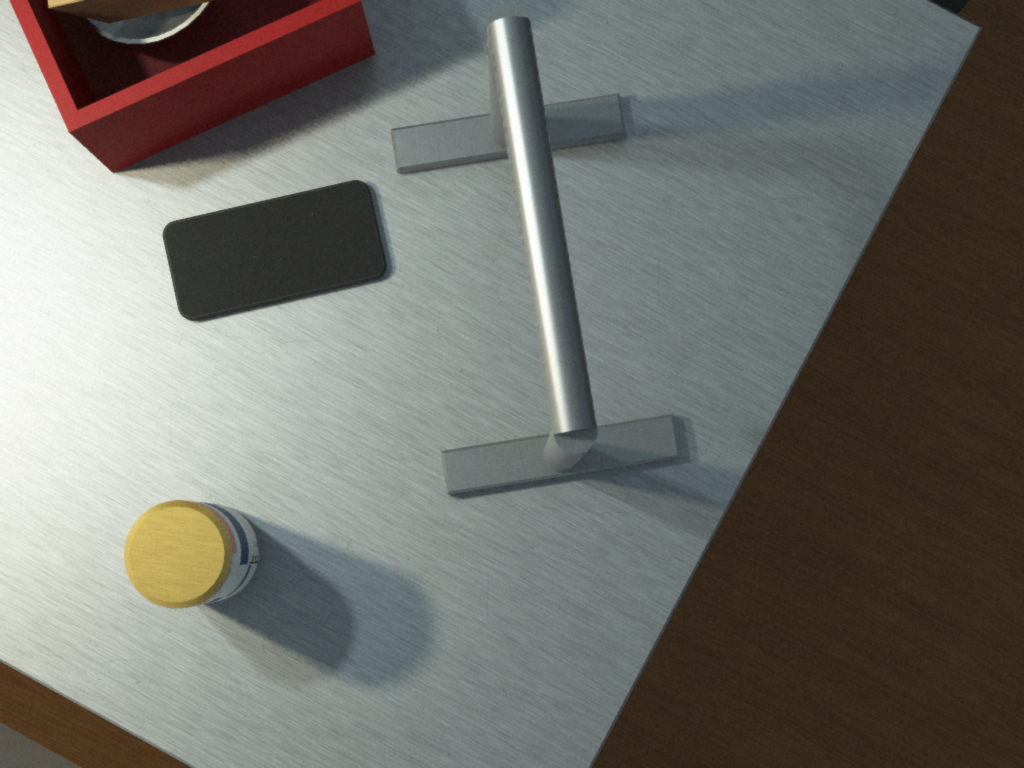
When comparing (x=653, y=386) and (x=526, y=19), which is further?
(x=653, y=386)

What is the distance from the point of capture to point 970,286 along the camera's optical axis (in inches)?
70.87

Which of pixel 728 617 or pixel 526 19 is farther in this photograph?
pixel 728 617

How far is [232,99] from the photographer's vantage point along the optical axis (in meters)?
1.15

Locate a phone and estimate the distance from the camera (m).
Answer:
(274, 250), 1.171 m

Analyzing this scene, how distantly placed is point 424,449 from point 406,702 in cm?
17.1

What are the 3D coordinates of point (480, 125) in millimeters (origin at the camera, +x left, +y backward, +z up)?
(22, -1175, 178)

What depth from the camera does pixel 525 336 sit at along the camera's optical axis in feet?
3.85

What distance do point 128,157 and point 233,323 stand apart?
5.24 inches

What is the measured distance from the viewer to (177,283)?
1169mm

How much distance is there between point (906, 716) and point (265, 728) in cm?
84.3

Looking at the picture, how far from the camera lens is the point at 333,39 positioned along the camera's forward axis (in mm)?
1121

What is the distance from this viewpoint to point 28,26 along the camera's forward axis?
107.0cm

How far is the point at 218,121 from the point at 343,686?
0.40 m

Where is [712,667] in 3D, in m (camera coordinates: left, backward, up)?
(-0.207, -1.764, -0.293)

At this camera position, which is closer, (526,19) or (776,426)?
(526,19)

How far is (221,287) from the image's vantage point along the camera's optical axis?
1169 millimetres

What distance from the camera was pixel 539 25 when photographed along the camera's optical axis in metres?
1.19
